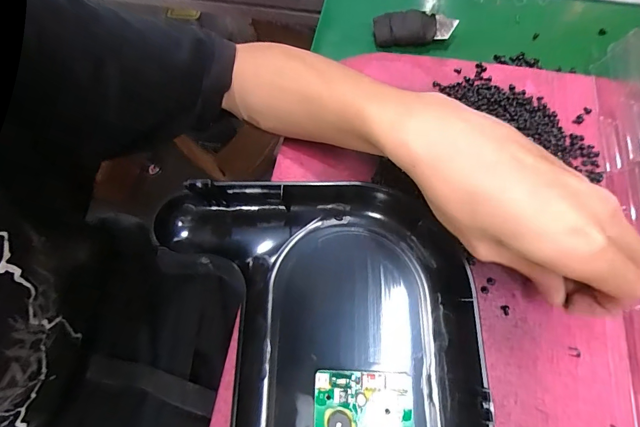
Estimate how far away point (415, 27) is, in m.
0.331
